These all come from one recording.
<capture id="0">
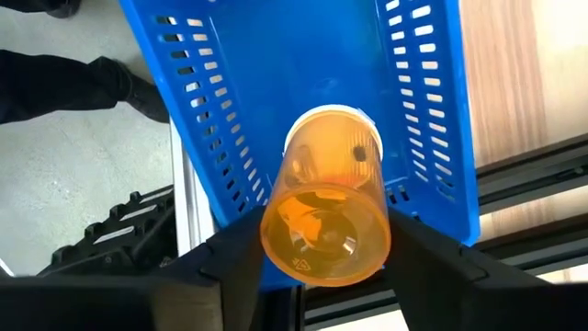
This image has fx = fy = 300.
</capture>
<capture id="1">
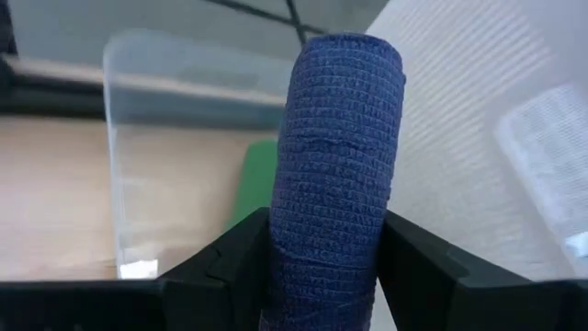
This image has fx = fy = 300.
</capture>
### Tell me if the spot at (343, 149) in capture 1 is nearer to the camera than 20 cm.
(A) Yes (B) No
(A)

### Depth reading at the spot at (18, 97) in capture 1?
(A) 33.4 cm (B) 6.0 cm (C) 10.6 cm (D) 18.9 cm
(D)

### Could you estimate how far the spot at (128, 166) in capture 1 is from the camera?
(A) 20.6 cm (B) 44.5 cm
(A)

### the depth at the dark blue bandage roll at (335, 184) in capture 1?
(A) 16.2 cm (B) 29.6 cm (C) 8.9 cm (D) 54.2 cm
(C)

